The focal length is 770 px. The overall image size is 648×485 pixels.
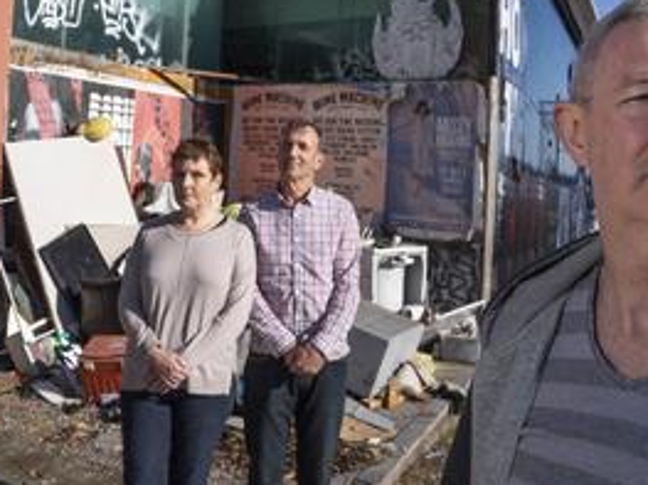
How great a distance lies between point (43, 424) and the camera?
5.61 metres

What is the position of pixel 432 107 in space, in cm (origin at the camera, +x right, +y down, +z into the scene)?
(125, -162, 904)

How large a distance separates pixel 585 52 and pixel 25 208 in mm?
6172

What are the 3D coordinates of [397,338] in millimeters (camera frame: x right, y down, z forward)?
(549, 706, 6281)

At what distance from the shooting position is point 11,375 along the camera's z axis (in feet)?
20.6

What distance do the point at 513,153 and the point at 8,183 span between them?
6.79m

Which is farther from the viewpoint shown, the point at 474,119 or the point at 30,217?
the point at 474,119

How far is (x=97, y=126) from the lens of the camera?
301 inches

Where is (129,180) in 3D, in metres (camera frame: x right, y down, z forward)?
(-2.17, -0.69, 8.36)

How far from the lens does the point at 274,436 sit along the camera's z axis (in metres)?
3.73

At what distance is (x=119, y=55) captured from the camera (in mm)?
8513

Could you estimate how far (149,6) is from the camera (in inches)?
354

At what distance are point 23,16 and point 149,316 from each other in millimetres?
5007

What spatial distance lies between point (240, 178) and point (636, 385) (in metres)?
8.97

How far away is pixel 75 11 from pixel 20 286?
9.93ft

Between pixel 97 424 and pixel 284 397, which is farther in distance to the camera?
pixel 97 424

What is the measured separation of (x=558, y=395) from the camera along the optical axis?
1493 millimetres

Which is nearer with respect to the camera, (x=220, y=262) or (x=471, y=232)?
(x=220, y=262)

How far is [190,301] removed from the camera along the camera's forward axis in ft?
11.2

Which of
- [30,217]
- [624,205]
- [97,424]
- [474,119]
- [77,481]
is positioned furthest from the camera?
[474,119]

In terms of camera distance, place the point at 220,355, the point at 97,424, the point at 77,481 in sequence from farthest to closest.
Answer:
the point at 97,424, the point at 77,481, the point at 220,355

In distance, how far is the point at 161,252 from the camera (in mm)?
3402

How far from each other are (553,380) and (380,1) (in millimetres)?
8599
